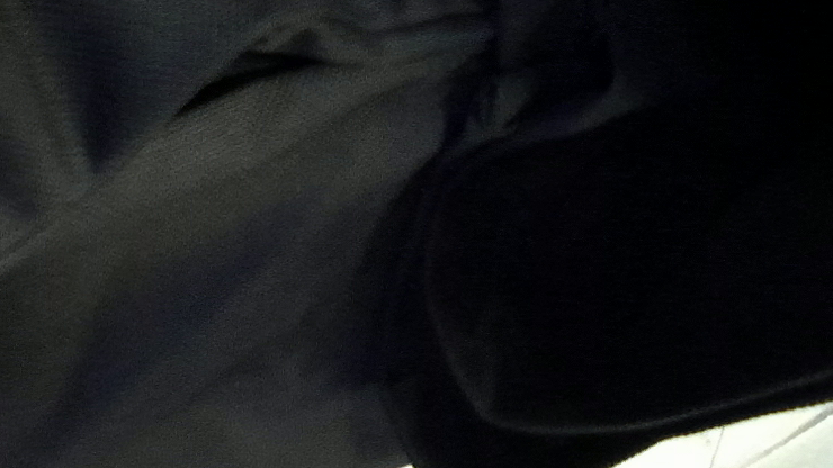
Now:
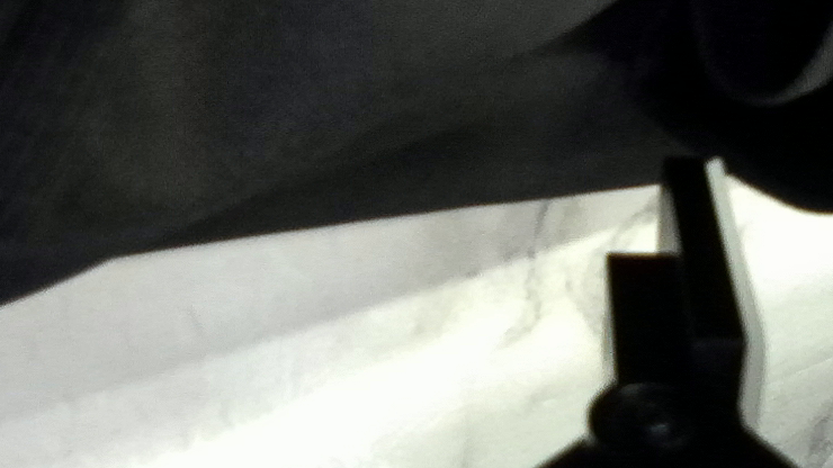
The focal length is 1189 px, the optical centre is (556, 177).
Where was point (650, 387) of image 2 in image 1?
on the gripper
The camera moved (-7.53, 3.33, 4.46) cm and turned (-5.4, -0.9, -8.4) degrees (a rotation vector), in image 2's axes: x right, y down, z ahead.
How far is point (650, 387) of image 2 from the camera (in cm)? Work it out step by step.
In image 1: it moves with the camera, so can't triangulate
Depth ≈ 10.6 cm
